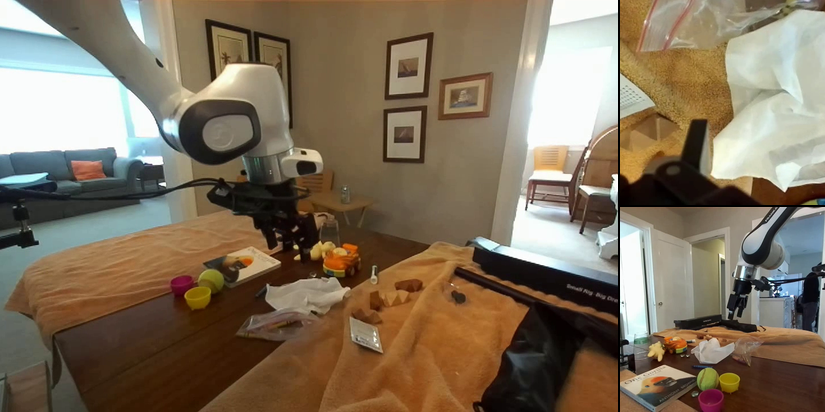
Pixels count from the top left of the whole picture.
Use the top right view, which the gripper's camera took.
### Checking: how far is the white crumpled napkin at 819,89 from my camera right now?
About 0.324 meters from the camera.

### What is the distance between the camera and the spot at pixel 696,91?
About 0.338 meters from the camera.

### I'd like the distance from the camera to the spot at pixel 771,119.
0.332 meters or so.

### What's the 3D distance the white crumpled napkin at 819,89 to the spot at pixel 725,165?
It comes to 0.109 meters.

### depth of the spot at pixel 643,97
0.317 meters.

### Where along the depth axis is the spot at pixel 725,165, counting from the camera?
Approximately 0.343 meters.

